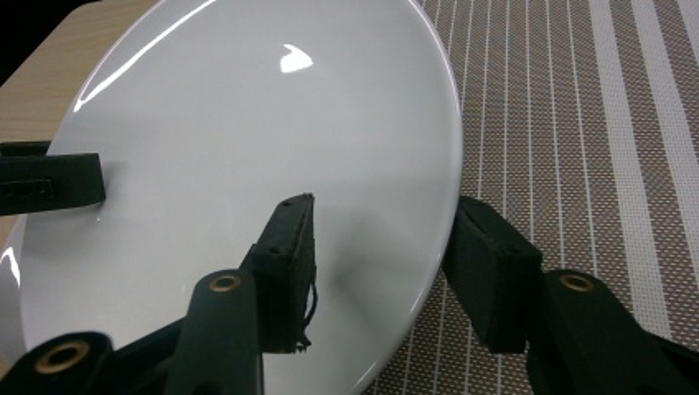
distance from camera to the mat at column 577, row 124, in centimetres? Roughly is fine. The depth is 20 centimetres.
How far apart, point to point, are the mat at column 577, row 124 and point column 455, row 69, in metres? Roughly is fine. Around 0.09 metres.
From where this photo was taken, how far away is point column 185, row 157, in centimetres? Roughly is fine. It's about 16 centimetres away.
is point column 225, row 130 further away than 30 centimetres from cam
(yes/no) no
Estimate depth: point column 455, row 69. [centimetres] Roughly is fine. It's roughly 24 centimetres from the lens.
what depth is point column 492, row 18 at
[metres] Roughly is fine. Estimated at 0.26 metres.
